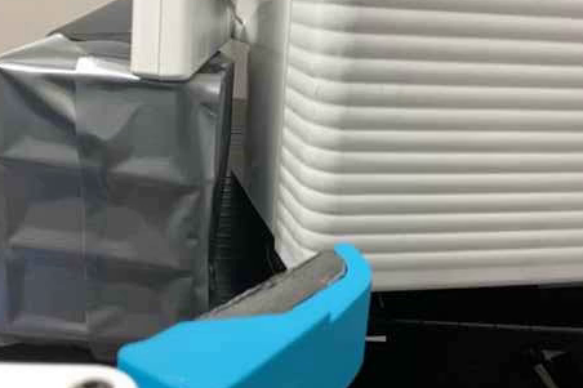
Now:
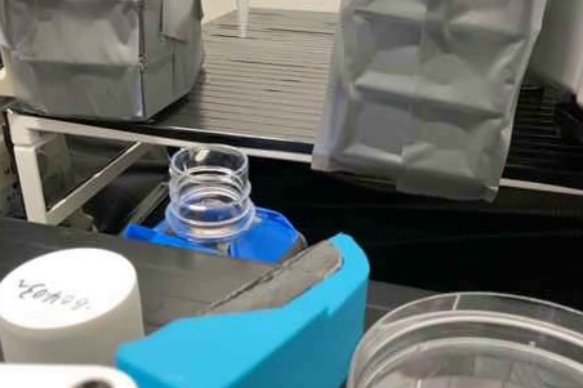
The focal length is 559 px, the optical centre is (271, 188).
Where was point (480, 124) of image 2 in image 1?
[169, 283]
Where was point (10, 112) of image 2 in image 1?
out of view
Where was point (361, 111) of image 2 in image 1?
[24, 274]
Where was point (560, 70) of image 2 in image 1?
[262, 206]
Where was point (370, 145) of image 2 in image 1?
[44, 313]
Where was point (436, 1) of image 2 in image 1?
[88, 147]
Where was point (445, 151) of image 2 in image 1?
[136, 315]
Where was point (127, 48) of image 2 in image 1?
out of view
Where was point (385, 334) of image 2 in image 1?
out of view
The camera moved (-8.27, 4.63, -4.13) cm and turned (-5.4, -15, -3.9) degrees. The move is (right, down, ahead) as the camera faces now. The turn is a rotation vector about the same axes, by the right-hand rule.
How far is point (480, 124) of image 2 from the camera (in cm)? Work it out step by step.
Match in image 1: (169, 283)
Lens distortion: small
With the camera's turn undone = (169, 283) rotated by (5.4, 15, 3.9) degrees = (313, 226)
Parallax in x = 313 - 480 = -167 px
Pixels from centre = 313 - 271 = 42 px
Depth = (focal length × move right - pixels from centre × move ahead) / parallax = (559 × (-8.27) - 42 × (-4.13)) / (-167) = (-4622.93 - (-173.46)) / (-167) = -4449.47 / (-167) = 26.6 cm
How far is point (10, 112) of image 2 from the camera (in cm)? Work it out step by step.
Match in image 1: out of view, so can't triangulate
Estimated depth ≈ 37.1 cm
